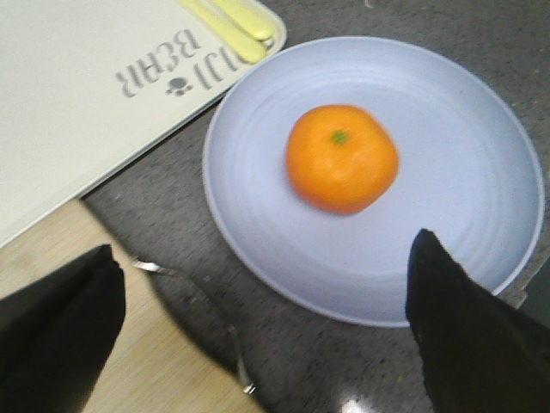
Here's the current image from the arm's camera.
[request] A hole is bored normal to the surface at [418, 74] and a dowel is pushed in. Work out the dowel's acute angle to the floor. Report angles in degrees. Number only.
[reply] 39
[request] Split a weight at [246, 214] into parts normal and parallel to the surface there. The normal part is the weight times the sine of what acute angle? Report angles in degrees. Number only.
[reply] 46
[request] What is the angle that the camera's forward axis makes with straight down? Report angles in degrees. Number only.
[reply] 24
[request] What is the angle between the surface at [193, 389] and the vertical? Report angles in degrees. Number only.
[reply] 89
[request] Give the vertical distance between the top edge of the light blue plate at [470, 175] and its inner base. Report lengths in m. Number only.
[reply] 0.029
